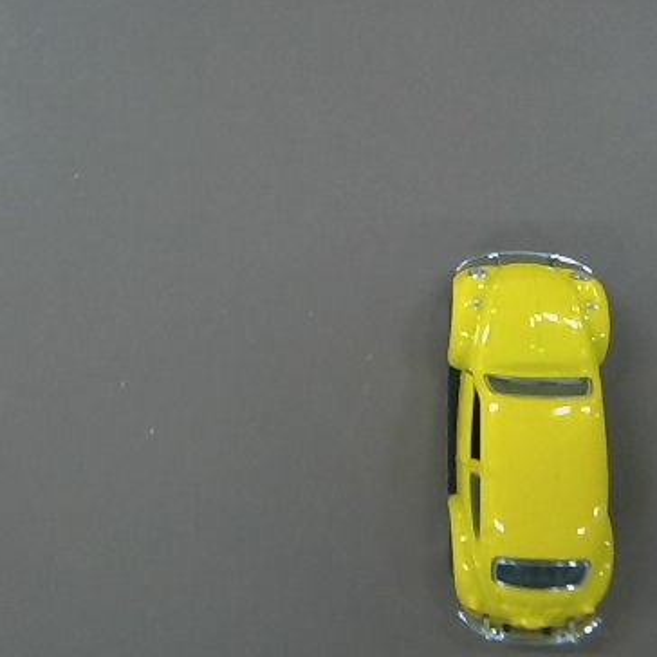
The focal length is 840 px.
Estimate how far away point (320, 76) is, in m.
0.304
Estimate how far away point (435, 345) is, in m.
0.288
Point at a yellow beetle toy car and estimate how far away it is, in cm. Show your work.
Position in the image: (533, 549)
Opposite edges: (451, 449), (606, 446)
Size in the image = sqrt((606 - 451)**2 + (449 - 446)**2) = 155 px
Actual size ~ 4.6 cm
Depth = focal length * actual size / size in the image = 840 * 4.6 / 155 = 24.9 cm
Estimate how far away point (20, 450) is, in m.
0.278
